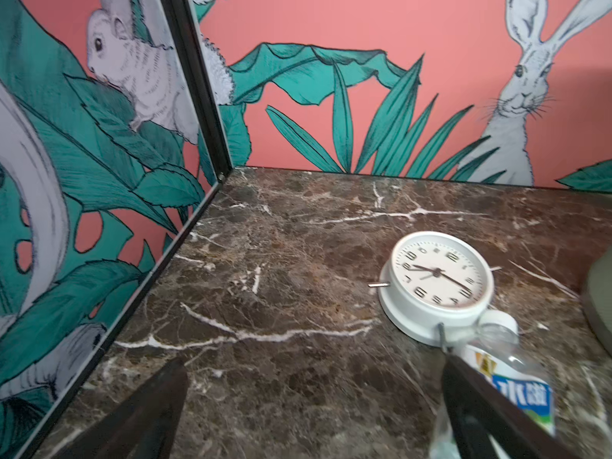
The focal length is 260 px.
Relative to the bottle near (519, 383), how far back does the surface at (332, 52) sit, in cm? 21.7 centimetres
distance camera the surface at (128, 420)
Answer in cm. 6.8 centimetres
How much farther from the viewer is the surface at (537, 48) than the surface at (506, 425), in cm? 29.1 centimetres
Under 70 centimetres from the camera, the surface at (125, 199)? yes
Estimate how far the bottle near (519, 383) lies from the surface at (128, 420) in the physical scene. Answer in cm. 24.6 centimetres
